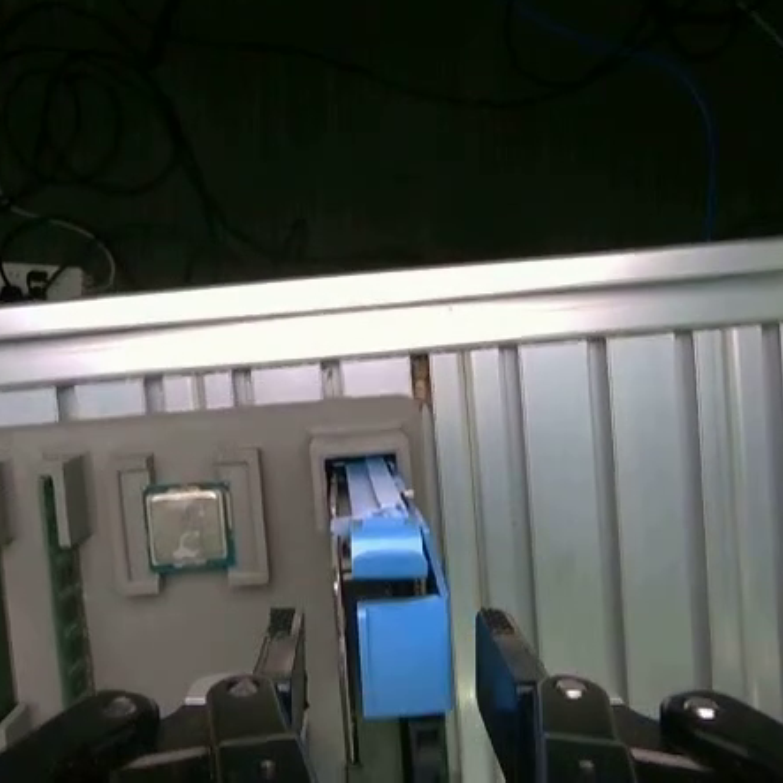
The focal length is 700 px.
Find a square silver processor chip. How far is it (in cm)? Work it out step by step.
Pixel: (188, 527)
Opposite edges: (183, 485), (193, 569)
Span in the image = √((193 - 183)² + (569 - 485)²) = 85 px
Physical span ≈ 3.6 cm
Depth = focal length × physical span / span in the image = 700 × 3.6 / 85 = 29.6 cm
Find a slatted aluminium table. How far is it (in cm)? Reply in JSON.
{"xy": [670, 467], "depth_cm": 31.7}
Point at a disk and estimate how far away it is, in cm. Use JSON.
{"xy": [396, 644], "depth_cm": 15.6}
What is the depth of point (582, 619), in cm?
32.0
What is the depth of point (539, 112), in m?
1.131
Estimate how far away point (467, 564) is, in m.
0.318
